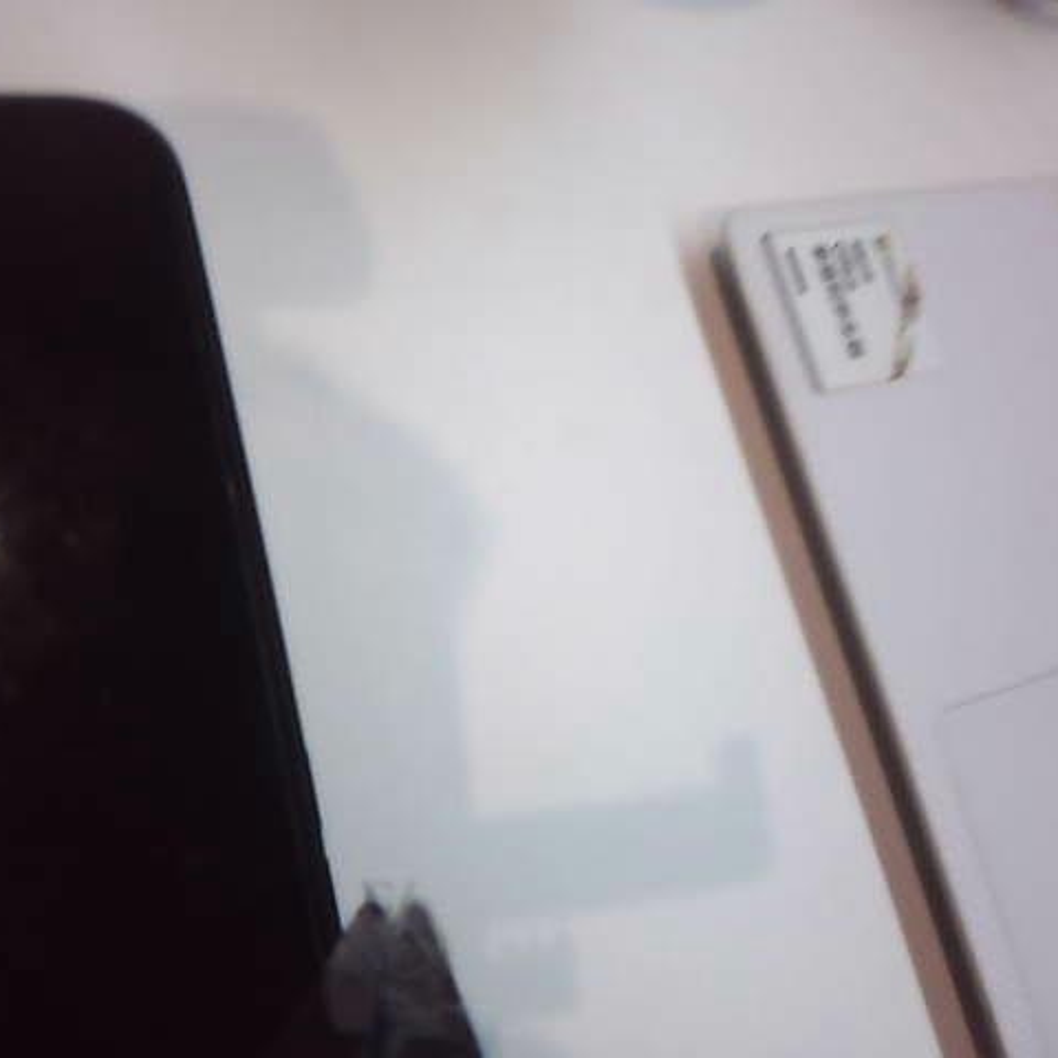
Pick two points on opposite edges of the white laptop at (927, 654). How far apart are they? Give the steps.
True size ~ 14.5 cm
Edge pixels: (927, 192), (927, 1003)
Size in pixels = 1003 - 192 = 811 px
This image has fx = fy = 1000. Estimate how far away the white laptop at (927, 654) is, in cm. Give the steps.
Depth = focal length * true size / size in pixels = 1000 * 14.5 / 811 = 17.9 cm
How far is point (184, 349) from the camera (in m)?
0.137
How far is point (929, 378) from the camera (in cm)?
18.2
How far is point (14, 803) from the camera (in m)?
0.117
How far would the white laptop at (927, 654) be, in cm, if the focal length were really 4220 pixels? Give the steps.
Depth = focal length * true size / size in pixels = 4220 * 14.5 / 811 = 75.5 cm
